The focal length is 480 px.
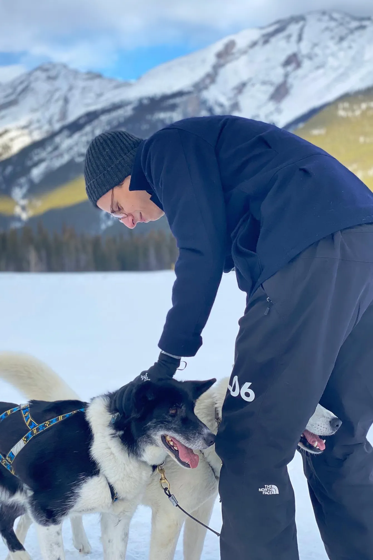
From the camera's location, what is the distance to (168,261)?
7.89 m

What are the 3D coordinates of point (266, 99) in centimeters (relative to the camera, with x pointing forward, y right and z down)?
(864, 144, -323)

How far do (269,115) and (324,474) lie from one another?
8.20 m

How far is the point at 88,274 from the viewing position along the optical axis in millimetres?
7953

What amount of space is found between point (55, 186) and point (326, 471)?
25.7 feet

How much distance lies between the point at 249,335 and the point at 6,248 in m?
7.50

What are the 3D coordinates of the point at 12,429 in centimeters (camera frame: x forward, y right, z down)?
(161, -58, 50)

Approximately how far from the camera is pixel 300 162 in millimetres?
1179

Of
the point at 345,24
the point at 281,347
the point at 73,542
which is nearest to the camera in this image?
the point at 281,347

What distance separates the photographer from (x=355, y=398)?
4.33 ft

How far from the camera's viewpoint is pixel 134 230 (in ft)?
25.7

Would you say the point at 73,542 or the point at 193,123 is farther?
the point at 73,542

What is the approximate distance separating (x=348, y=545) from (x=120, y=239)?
271 inches

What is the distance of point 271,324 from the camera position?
1.13 metres

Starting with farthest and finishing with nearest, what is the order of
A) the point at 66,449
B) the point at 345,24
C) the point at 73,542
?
the point at 345,24
the point at 73,542
the point at 66,449

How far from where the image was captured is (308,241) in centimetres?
110

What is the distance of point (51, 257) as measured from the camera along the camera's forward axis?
26.5 ft

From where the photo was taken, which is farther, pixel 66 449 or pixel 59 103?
pixel 59 103

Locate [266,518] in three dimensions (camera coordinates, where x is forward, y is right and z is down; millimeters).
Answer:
(1154, 191, 571)

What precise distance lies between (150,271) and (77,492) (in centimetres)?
651

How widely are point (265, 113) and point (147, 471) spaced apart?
8156 mm

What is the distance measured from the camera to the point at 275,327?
1124mm

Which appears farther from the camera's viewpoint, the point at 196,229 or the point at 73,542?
the point at 73,542
